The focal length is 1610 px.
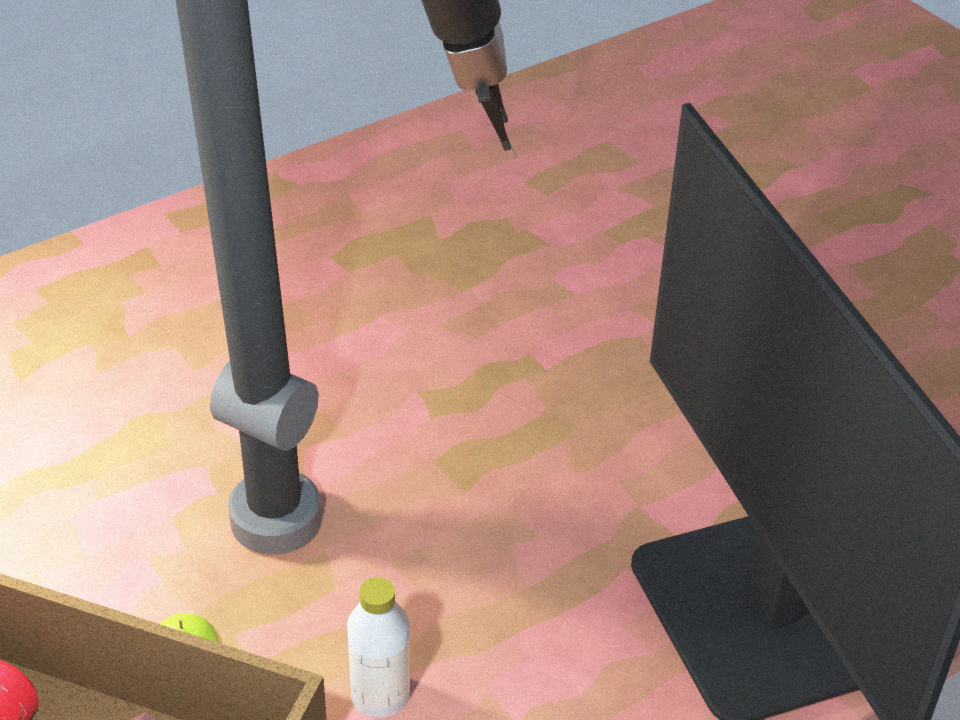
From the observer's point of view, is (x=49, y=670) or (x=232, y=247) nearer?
(x=232, y=247)

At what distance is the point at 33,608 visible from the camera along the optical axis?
139.8 cm

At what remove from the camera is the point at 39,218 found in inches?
132.07

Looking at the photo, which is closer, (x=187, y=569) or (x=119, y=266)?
(x=187, y=569)

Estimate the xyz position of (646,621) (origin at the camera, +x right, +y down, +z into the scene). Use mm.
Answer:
(158, 248, 1529)

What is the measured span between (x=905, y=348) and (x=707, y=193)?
0.52 m

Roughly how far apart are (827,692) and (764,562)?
0.423 feet

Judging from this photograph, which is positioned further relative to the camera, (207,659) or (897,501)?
(207,659)

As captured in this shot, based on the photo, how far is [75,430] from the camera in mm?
1700

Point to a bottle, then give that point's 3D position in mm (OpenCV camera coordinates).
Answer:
[379,651], at (-86, 249, 1377)

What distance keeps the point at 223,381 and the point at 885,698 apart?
64.1 centimetres

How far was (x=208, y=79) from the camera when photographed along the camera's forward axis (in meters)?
1.22

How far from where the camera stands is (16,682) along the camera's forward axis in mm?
1382

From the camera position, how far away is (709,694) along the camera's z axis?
145.7 cm

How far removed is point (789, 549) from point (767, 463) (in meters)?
0.08

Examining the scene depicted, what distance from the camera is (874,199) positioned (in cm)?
203.3

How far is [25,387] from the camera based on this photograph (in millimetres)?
1746

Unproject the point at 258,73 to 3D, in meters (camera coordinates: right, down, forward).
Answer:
(-0.520, -0.672, 3.781)
